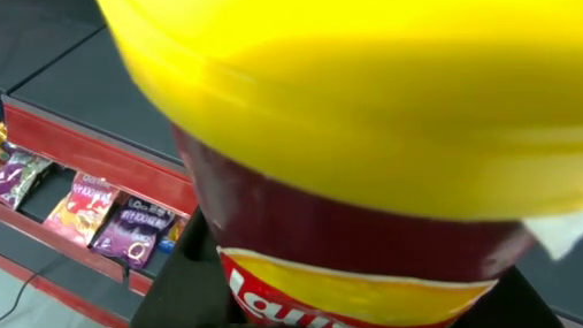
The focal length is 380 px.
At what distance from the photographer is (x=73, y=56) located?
423 mm

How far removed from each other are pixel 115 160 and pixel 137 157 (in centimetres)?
2.2

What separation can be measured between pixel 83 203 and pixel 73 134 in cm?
46.9

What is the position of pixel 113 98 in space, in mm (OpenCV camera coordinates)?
(-177, -65, 380)

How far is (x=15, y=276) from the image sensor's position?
1124mm

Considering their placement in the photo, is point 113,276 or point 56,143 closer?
point 56,143

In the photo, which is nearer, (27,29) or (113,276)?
(27,29)

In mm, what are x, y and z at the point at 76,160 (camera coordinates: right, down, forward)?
(-198, -3, 354)

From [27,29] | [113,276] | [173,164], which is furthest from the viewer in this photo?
[113,276]

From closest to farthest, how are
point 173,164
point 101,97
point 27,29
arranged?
1. point 173,164
2. point 101,97
3. point 27,29

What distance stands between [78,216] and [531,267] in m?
0.754

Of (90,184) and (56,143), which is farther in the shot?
(90,184)

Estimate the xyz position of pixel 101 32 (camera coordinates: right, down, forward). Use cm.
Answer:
(-22.6, -15.6, 45.5)

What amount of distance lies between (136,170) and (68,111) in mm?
104

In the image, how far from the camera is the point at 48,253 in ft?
3.627

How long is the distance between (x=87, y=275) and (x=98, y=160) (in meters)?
0.887

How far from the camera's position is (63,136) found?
0.355m

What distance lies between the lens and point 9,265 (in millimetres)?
1112

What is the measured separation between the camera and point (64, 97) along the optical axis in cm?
37.8

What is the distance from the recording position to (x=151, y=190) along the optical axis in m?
0.330

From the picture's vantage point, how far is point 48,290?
1090 mm

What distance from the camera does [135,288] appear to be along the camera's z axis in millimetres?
715

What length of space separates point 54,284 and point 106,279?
5.52 inches
